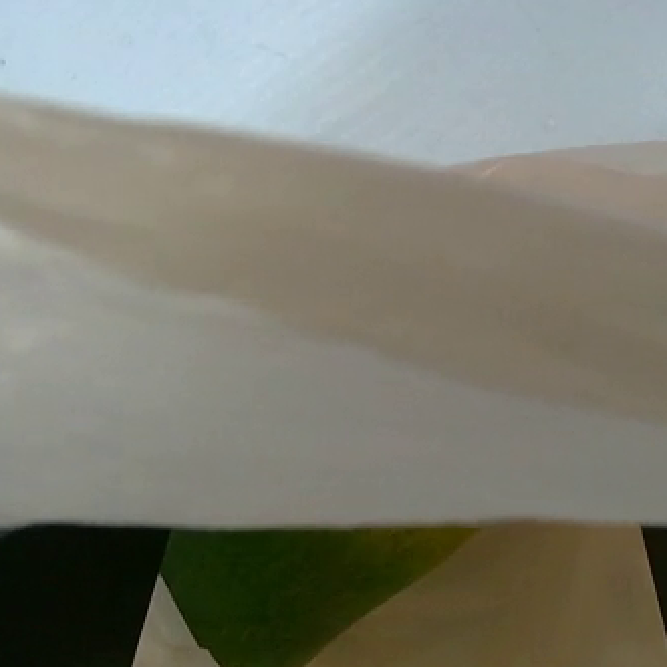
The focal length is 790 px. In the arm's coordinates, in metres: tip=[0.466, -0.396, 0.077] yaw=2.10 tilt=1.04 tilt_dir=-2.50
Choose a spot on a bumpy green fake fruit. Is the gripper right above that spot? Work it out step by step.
Bumpy green fake fruit: at (264, 597)
Where the gripper would land: (449, 442)
Error right in the image ≈ -0.038 m
Error up in the image ≈ -0.035 m
Image right, in the arm's axes = (cos(yaw), sin(yaw)) = (cos(2.10), sin(2.10)) = (-0.505, 0.863)
Image up, in the arm's axes = (-sin(yaw), cos(yaw)) = (-0.863, -0.505)
Move = error right × image right + error up × image up = -0.038 × (-0.505, 0.863) + (-0.035) × (-0.863, -0.505) = (0.049, -0.015) m
Goal = tip + move = (0.466, -0.396) + (0.049, -0.015) = (0.515, -0.411) m
Distance to move = √(0.049² + (-0.015)²) = 0.051 m
Lined up (within 0.02 m)? 0.051 ≥ 0.02, so no
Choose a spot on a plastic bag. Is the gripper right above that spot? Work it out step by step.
Plastic bag: at (85, 319)
Where the gripper would land: (449, 442)
Error right in the image ≈ -0.083 m
Error up in the image ≈ 0.028 m
Image right, in the arm's axes = (cos(yaw), sin(yaw)) = (cos(2.10), sin(2.10)) = (-0.505, 0.863)
Image up, in the arm's axes = (-sin(yaw), cos(yaw)) = (-0.863, -0.505)
Move = error right × image right + error up × image up = -0.083 × (-0.505, 0.863) + 0.028 × (-0.863, -0.505) = (0.018, -0.086) m
Goal = tip + move = (0.466, -0.396) + (0.018, -0.086) = (0.484, -0.482) m
Distance to move = √(0.018² + (-0.086)²) = 0.088 m
Lined up (within 0.02 m)? 0.088 ≥ 0.02, so no
